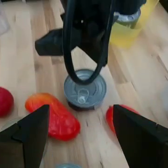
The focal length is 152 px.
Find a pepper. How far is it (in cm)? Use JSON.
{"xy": [55, 118], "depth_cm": 26.3}
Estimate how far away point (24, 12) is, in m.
0.476
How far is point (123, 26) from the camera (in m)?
0.337
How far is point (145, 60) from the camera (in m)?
0.369
